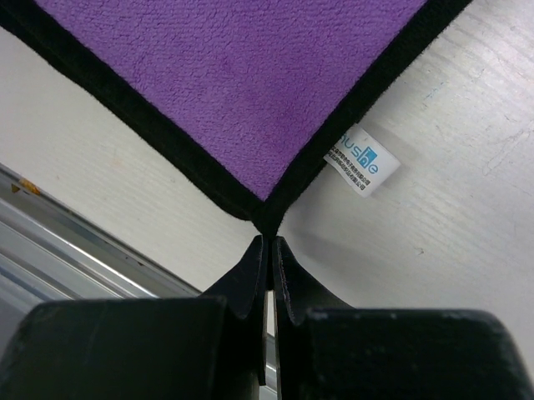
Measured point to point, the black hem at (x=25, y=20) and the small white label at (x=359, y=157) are 7 inches apart.
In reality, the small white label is 1 inch wide.
